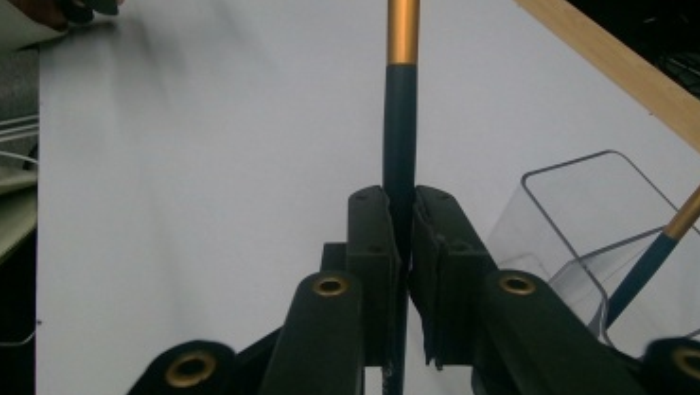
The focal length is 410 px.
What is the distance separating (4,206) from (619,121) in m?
0.534

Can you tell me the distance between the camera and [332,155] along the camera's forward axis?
0.322 metres

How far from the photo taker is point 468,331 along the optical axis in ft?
0.251

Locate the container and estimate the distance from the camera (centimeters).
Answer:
[576,203], 21.1 centimeters

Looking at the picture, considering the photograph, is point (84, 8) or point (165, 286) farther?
point (84, 8)

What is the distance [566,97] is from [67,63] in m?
0.457

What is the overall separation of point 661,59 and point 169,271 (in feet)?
6.310

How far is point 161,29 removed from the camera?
1.344 feet

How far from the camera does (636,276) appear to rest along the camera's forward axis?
0.599ft

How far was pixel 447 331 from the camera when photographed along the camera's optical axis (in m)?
0.077

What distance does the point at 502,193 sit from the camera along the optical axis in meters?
0.307

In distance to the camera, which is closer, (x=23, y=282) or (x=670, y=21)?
(x=23, y=282)

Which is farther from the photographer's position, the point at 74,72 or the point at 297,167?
the point at 74,72

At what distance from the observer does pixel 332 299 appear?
6.5cm

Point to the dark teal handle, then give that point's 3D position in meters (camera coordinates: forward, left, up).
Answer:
[398, 148], at (0.096, -0.011, 0.011)

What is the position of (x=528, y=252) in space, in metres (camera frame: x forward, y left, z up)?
(0.192, -0.085, -0.026)

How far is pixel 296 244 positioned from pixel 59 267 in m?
0.145

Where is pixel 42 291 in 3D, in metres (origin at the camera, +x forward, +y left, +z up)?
(0.248, 0.182, -0.056)

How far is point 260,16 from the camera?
0.432 m
